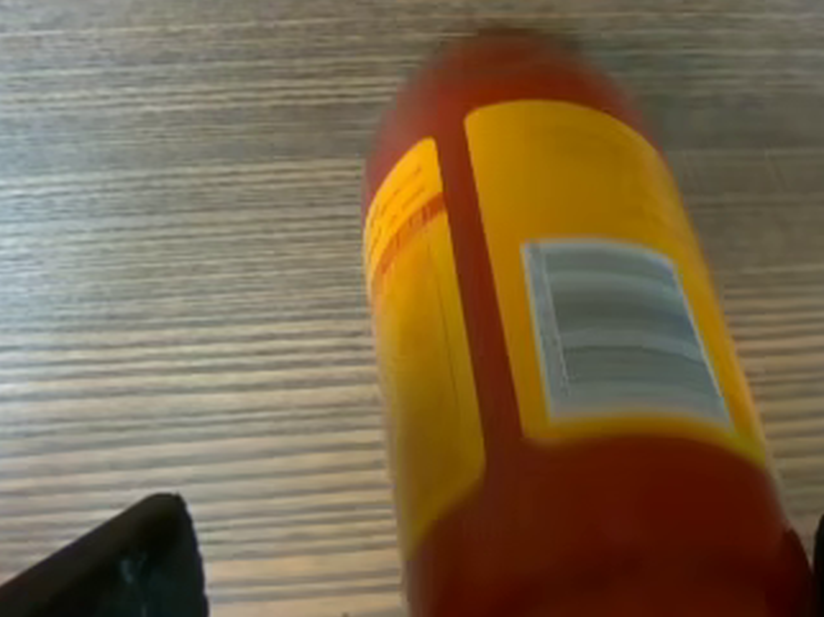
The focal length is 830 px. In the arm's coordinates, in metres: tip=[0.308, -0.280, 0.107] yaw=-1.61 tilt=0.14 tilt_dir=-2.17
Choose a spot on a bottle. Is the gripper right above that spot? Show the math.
Bottle: pixel (607, 572)
Spot straight below the gripper: (462, 138)
Offset right in the picture ≈ 0.006 m
Offset up in the picture ≈ 0.014 m, ignoring height (the point only appears below the landing spot because of the viewpoint)
Picture right, in the arm's axes = (cos(yaw), sin(yaw)) = (cos(-1.61), sin(-1.61)) = (-0.039, -0.999)
Picture up, in the arm's axes = (-sin(yaw), cos(yaw)) = (0.999, -0.039)
Move = offset right * picture right + offset up * picture up = 0.006 * (-0.039, -0.999) + 0.014 * (0.999, -0.039) = (0.014, -0.007) m
New position = tip + move = (0.308, -0.280) + (0.014, -0.007) = (0.322, -0.287) m
Length of the move = sqrt(0.014^2 + (-0.007)^2) = 0.016 m
Lined up (within 0.02 m)? 0.016 < 0.02, so yes
